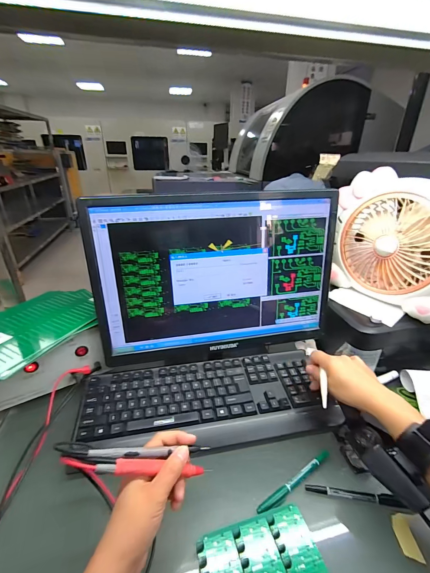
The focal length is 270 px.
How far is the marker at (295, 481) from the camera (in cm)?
37.5
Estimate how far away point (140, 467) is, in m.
0.29
